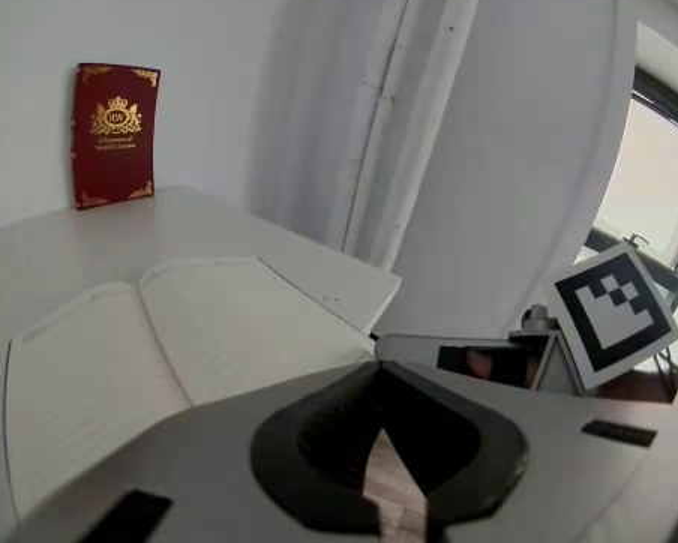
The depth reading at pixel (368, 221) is seventy-one centimetres.
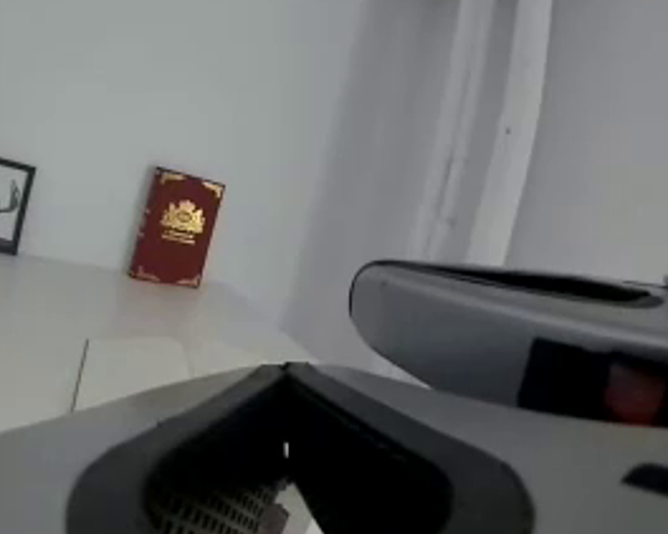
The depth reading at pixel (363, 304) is thirteen centimetres.
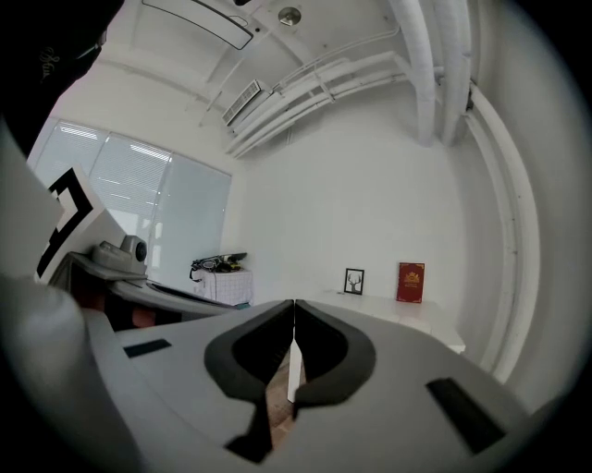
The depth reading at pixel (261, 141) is one hundred ninety-eight centimetres.
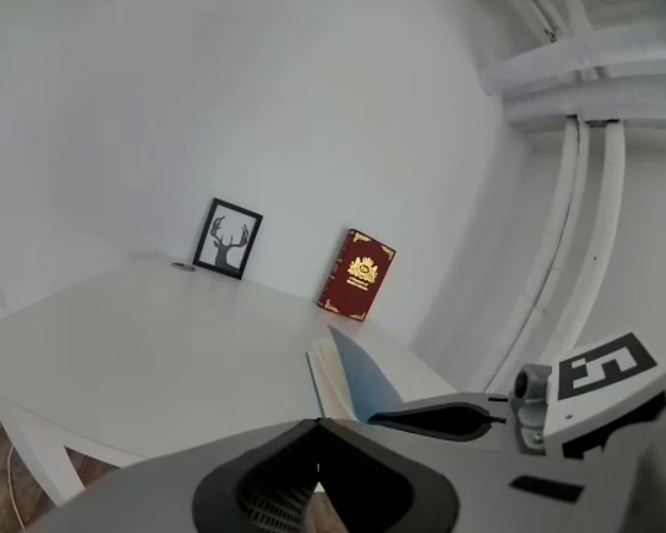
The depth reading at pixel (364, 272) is seventy-two centimetres.
